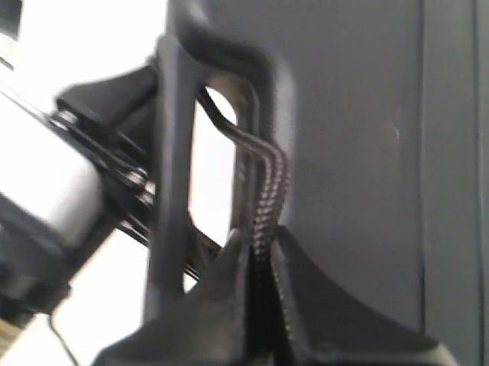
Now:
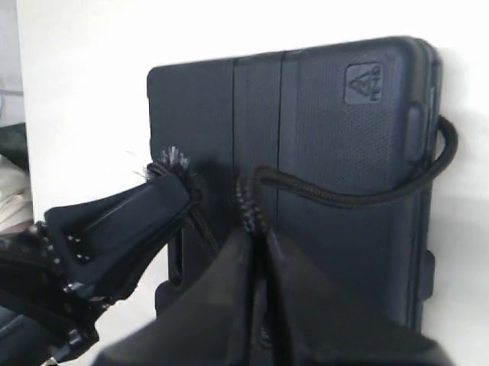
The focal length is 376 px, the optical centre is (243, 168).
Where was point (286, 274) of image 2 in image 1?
on the gripper
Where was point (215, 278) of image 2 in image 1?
on the gripper
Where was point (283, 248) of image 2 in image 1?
on the gripper
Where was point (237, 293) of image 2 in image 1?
on the gripper
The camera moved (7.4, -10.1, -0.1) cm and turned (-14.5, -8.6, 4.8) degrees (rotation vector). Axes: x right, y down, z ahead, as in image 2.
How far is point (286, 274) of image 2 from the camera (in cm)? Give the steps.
Same point in image 1: it moves with the camera, so can't triangulate
Depth ≈ 8.5 cm
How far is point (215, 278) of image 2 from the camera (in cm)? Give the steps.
Same point in image 1: it moves with the camera, so can't triangulate
Depth ≈ 8.4 cm
